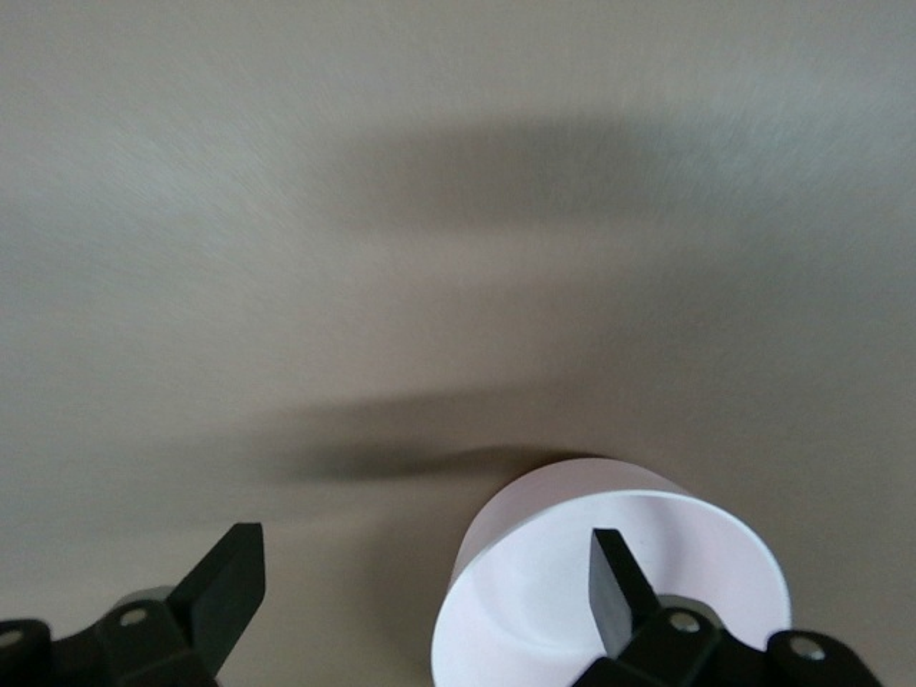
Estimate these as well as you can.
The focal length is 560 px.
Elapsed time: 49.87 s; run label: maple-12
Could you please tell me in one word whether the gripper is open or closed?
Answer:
Open
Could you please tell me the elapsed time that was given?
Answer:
49.87 s
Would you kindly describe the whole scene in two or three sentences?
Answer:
A pale, round, hollow container, white with a slight pink tint, sits near the bottom of the view against a smooth greyish surface. Two black gripper fingers reach in from the bottom edge, and the right one overlaps the container's opening. Soft shadows and dull reflections spread across the surface.
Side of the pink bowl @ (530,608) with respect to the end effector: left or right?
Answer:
Right.
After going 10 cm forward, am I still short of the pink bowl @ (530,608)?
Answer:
No.
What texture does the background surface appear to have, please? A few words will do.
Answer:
Fine, brushed grain with a soft sheen
